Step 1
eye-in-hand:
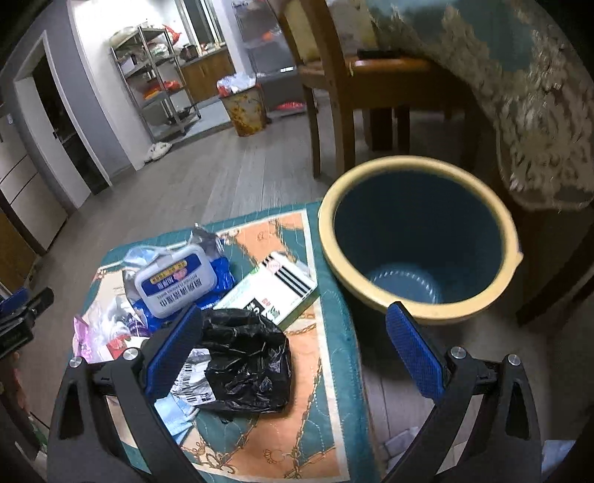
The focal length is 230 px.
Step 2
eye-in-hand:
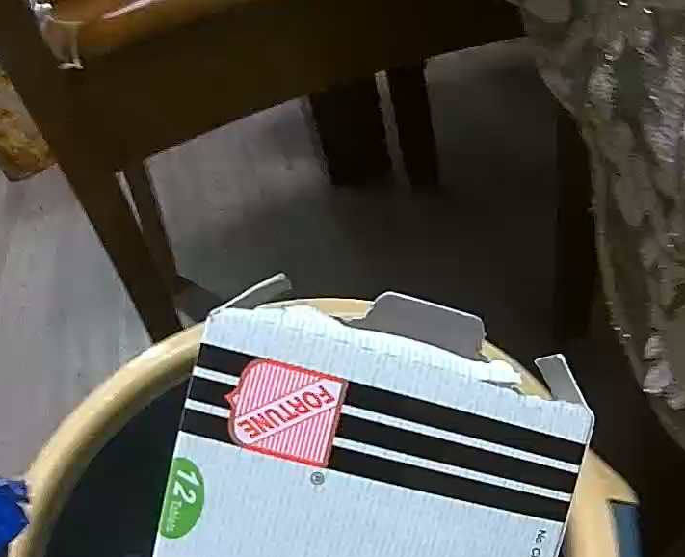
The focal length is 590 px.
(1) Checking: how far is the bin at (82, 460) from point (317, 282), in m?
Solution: 0.481
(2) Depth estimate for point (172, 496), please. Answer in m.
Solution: 0.089
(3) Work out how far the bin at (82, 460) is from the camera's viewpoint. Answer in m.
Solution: 0.259
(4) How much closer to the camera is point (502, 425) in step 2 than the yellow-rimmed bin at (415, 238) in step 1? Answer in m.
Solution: 0.305
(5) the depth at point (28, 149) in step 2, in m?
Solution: 1.180
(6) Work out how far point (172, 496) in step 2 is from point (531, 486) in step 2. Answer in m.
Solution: 0.061
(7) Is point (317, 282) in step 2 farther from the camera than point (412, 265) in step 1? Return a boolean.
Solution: true
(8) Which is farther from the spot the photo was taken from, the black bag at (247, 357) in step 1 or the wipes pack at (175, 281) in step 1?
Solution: wipes pack
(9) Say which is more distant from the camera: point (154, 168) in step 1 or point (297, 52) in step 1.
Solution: point (154, 168) in step 1
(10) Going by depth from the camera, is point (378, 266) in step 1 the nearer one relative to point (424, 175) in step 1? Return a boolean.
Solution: false
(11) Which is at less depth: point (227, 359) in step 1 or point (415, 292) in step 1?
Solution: point (227, 359) in step 1
